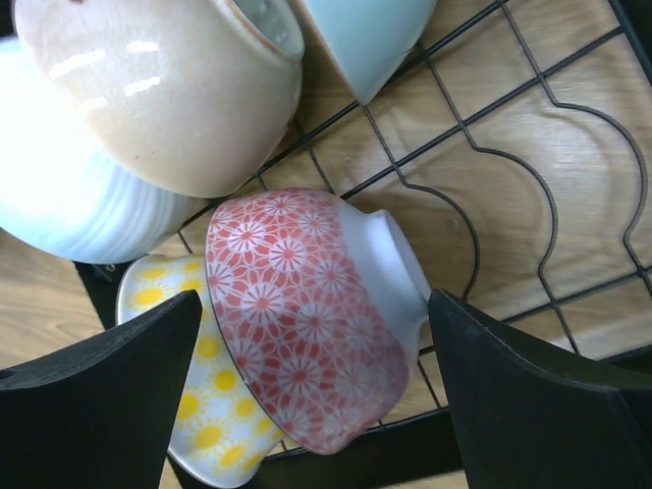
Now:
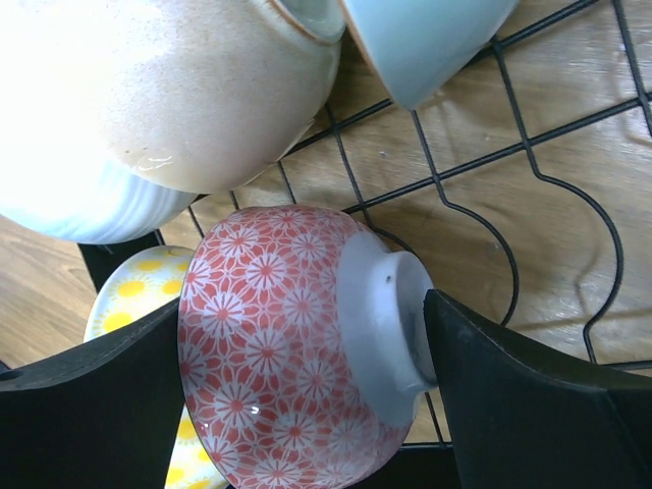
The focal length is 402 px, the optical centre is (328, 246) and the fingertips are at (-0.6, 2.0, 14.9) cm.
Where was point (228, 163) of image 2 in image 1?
[222, 163]
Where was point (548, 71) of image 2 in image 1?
[468, 73]
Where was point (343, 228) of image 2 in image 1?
[329, 202]
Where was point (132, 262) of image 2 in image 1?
[134, 272]
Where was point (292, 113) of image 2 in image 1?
[271, 116]
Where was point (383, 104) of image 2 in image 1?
[343, 112]
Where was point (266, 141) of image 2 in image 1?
[252, 142]
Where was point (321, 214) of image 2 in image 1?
[305, 193]
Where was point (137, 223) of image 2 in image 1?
[139, 237]
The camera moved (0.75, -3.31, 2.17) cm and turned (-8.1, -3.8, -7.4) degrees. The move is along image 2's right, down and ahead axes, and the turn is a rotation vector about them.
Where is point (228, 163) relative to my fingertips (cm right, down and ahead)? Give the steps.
In image 1: (222, 163)
Lens distortion: small
Without the rotation = (222, 163) rotated by (8.1, 3.8, 7.4) degrees = (262, 92)
Disparity in y = 92 - 163 = -71 px
Pixels from centre = 92 - 246 = -154 px
Depth = (focal length * move down - pixels from centre * move ahead) / disparity = (402 * (-3.31) - (-154) * 2.17) / (-71) = (-1330.62 - (-334.18)) / (-71) = -996.44 / (-71) = 14.0 cm
Right of the camera = (x - centre x) * depth / focal length = (228 - 328) * 14.0 / 402 = -3.5 cm
Down from the camera = (y - centre y) * depth / focal length = (163 - 246) * 14.0 / 402 = -2.9 cm
From the fingertips = (right, down, depth) - fingertips = (-3.5, -2.9, 14.0) - (-0.6, 2.0, 14.9) = (-2.9, -4.9, -0.9) cm
Between the fingers? no
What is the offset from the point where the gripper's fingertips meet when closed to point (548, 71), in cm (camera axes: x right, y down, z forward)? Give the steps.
In image 1: (468, 73)
Lens distortion: small
Without the rotation = (468, 73) rotated by (8.1, 3.8, 7.4) degrees = (538, 19)
Disparity in y = 19 - 71 = -52 px
Pixels from centre = 19 - 246 = -227 px
Depth = (focal length * move down - pixels from centre * move ahead) / disparity = (402 * (-3.31) - (-227) * 2.17) / (-52) = (-1330.62 - (-492.59)) / (-52) = -838.03 / (-52) = 16.1 cm
Right of the camera = (x - centre x) * depth / focal length = (548 - 328) * 16.1 / 402 = 8.8 cm
Down from the camera = (y - centre y) * depth / focal length = (71 - 246) * 16.1 / 402 = -7.0 cm
From the fingertips = (right, down, depth) - fingertips = (8.8, -7.0, 16.1) - (-0.6, 2.0, 14.9) = (9.4, -9.0, 1.2) cm
Between the fingers? no
